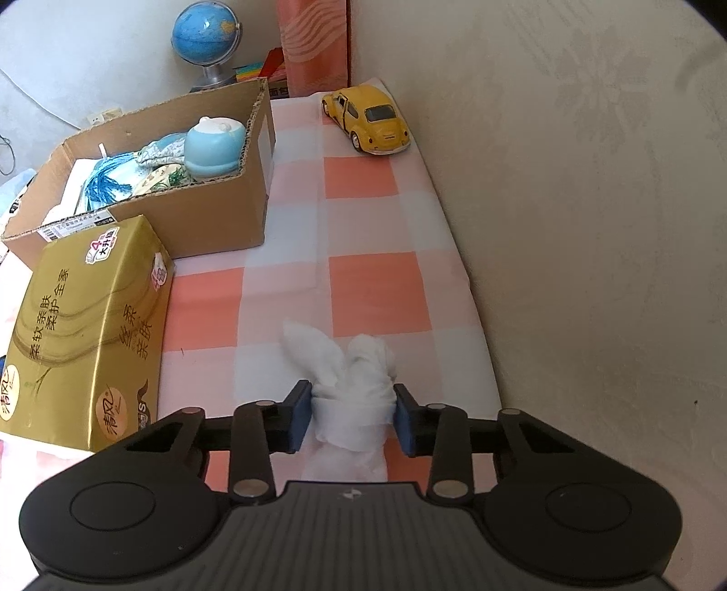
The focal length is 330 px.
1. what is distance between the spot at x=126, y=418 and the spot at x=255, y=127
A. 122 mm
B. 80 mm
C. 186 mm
C. 186 mm
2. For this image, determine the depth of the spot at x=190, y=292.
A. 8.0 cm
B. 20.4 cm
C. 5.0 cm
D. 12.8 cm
B. 20.4 cm
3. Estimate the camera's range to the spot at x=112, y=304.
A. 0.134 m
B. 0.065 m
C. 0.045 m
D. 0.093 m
A. 0.134 m
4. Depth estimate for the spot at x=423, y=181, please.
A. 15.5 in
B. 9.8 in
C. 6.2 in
B. 9.8 in
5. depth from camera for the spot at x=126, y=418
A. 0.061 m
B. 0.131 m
B. 0.131 m
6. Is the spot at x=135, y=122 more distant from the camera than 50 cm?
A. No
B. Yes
A. No
